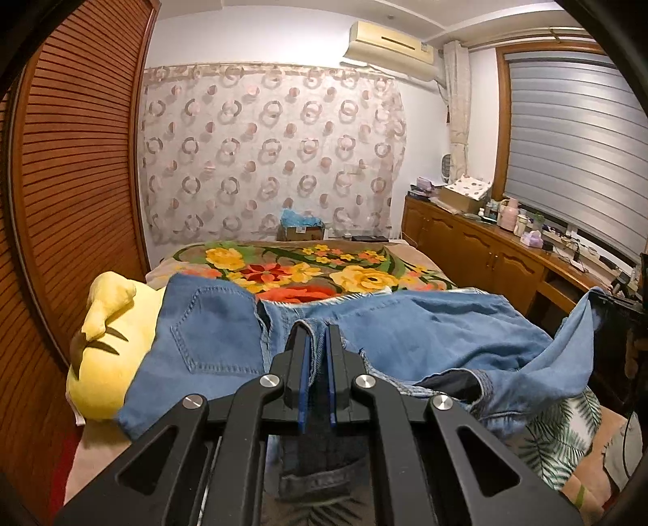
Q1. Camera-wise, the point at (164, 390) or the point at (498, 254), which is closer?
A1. point at (164, 390)

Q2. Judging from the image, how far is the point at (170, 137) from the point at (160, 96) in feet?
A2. 1.3

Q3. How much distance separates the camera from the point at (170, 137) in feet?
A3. 4.7

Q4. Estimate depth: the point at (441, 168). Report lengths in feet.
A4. 6.9

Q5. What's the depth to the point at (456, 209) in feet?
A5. 5.6

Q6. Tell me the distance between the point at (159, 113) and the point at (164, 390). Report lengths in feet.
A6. 6.7

